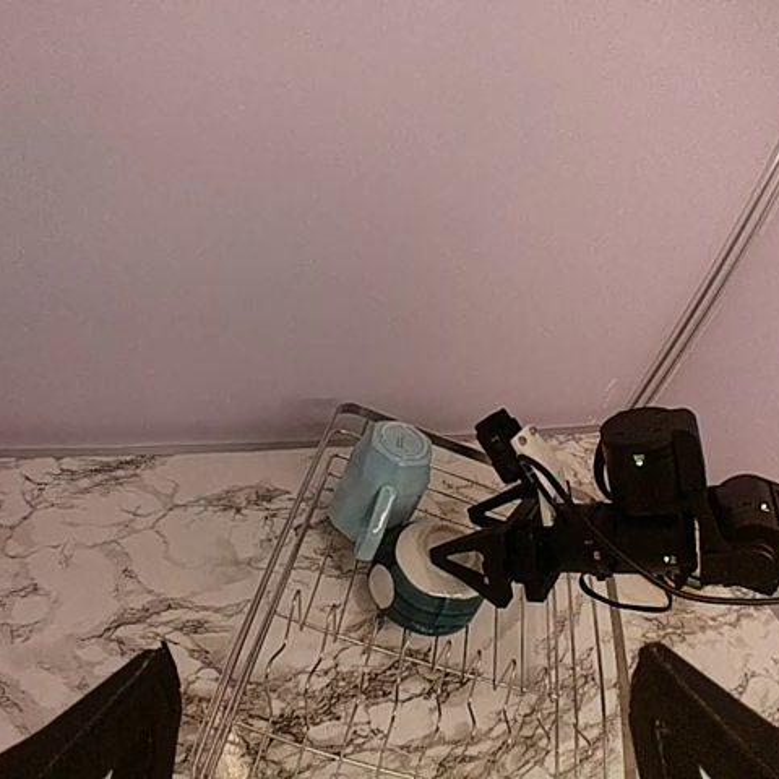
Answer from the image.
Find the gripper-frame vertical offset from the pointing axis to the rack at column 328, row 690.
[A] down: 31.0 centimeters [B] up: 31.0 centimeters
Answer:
A
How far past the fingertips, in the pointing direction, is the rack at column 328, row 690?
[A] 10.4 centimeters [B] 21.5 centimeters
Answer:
B
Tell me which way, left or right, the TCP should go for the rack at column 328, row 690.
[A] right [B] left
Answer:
B
